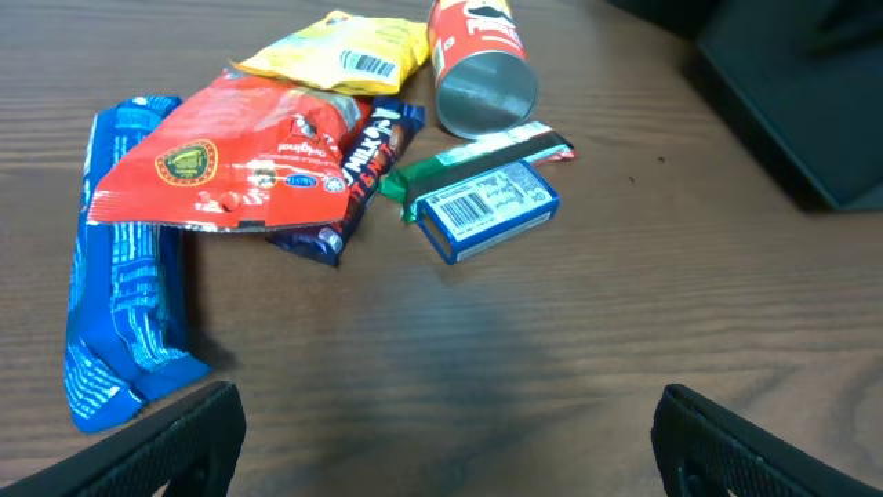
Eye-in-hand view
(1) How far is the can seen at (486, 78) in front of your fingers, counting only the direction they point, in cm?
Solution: 23.1 centimeters
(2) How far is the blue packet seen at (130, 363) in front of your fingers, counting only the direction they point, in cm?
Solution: 6.7 centimeters
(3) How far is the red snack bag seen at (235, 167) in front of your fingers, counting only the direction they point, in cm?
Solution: 13.9 centimeters
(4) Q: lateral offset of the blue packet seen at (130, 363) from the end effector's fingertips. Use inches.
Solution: left by 4.9 inches
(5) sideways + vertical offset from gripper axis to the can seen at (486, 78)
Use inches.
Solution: right by 1.0 inches, then up by 1.8 inches
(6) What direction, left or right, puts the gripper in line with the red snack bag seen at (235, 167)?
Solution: left
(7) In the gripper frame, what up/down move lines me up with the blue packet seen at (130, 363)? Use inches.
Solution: down by 1.8 inches
